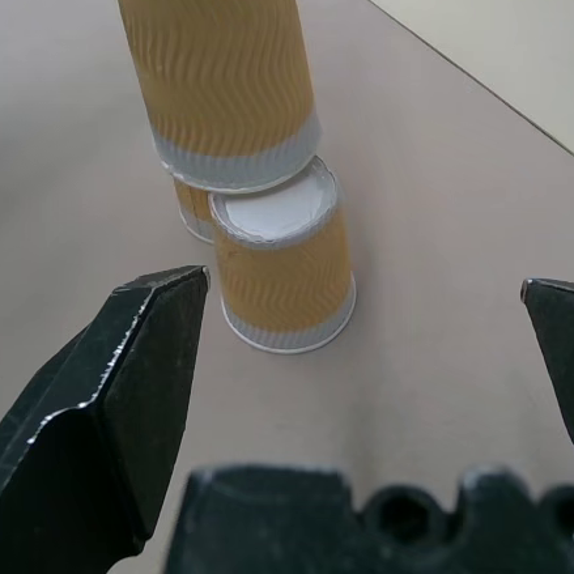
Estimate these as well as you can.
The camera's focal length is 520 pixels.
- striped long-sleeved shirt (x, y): no striped long-sleeved shirt in view
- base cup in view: yep
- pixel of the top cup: (213, 63)
